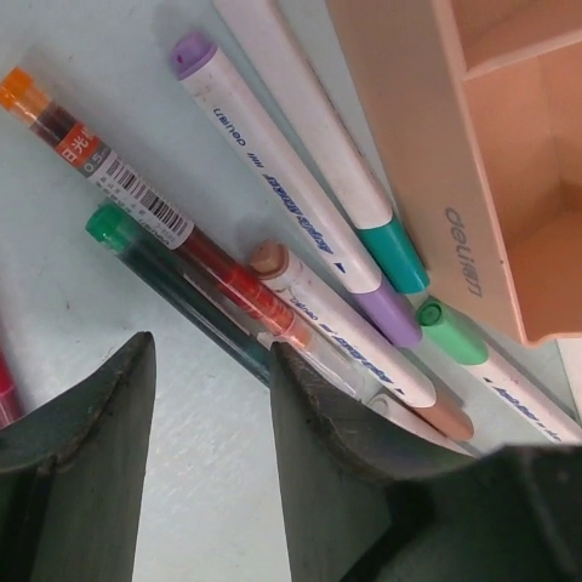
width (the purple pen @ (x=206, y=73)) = 1 centimetre
